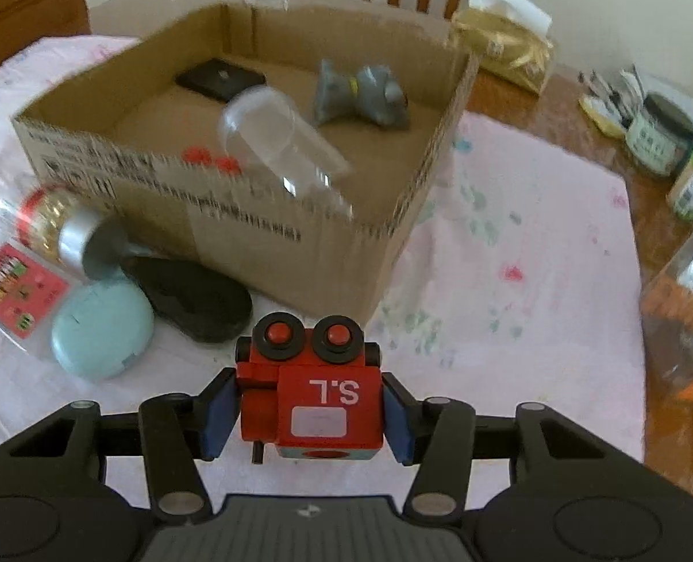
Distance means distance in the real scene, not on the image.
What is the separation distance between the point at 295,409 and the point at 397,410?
0.105 ft

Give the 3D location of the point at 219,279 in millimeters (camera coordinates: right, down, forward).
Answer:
(-68, -1, 222)

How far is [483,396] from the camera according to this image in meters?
0.212

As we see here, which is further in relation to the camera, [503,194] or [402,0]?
[402,0]

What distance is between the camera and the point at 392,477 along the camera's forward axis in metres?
0.183

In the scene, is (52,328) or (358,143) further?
(358,143)

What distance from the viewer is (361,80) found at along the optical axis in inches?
11.72

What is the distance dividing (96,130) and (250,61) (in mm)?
175

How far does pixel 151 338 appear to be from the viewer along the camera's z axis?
0.208 meters

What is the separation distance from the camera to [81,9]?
518 millimetres

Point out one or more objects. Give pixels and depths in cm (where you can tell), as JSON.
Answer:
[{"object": "red toy truck", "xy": [311, 392], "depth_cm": 12.5}, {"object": "silver lid", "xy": [91, 242], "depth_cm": 19.8}, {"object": "clear card box", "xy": [15, 289]}, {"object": "pale blue case", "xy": [101, 329], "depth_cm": 18.6}, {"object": "open cardboard box", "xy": [265, 226], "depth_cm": 18.0}, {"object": "black oval case", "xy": [191, 298], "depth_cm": 21.3}]

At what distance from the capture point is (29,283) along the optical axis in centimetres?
20.4

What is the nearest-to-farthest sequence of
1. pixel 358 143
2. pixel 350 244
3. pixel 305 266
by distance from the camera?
pixel 350 244 → pixel 305 266 → pixel 358 143

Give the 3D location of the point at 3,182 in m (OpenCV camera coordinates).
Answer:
(-0.279, -0.082, 0.261)

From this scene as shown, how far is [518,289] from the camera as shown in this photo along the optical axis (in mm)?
257

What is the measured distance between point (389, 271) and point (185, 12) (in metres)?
0.534

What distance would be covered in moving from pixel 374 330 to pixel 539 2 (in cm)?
121.6

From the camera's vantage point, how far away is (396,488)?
18.0 centimetres
